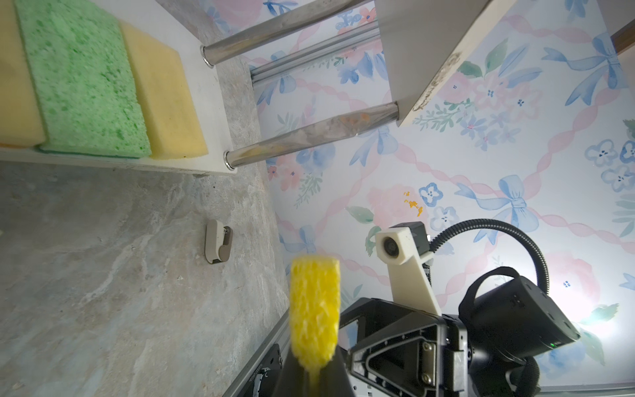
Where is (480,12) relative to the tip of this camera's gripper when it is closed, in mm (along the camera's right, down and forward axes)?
(78, -133, 8)

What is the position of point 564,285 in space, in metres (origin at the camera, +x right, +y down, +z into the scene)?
(0.633, 0.194, 0.556)

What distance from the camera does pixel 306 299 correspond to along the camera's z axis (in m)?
0.070

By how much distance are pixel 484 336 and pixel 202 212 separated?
0.404 m

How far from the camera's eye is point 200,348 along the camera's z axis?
0.318m

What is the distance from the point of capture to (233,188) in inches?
18.93

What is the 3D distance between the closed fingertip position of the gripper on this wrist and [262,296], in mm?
456

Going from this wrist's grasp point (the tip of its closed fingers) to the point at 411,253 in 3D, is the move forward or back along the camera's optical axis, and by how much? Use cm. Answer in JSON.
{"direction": "forward", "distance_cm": 11.9}

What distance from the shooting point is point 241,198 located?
19.93 inches

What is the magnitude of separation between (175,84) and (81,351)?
25.8 cm

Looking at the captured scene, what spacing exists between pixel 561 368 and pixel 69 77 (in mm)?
1016

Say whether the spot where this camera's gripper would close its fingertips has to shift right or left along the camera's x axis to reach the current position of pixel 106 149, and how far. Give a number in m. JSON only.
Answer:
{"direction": "left", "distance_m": 0.157}

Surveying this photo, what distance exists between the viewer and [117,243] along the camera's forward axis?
24.0cm

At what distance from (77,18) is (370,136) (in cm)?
63.2

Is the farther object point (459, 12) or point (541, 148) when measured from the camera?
point (541, 148)

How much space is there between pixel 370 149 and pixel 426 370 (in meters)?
0.587

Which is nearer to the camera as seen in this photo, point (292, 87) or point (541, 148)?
point (541, 148)

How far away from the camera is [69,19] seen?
6.32 inches

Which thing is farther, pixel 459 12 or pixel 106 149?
pixel 106 149

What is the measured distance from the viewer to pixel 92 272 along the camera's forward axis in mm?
214

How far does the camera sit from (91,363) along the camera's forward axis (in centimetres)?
20.1

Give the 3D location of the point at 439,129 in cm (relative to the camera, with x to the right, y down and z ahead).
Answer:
(36.5, -19.5, 63.7)

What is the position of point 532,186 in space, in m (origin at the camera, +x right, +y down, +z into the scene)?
(0.572, -0.040, 0.577)

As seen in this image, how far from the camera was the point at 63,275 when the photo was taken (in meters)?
0.193

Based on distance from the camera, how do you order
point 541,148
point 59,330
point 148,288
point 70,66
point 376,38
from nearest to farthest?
1. point 70,66
2. point 59,330
3. point 148,288
4. point 541,148
5. point 376,38

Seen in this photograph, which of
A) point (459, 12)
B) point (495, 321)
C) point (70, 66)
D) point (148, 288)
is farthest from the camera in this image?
point (148, 288)

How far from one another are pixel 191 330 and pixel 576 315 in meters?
0.863
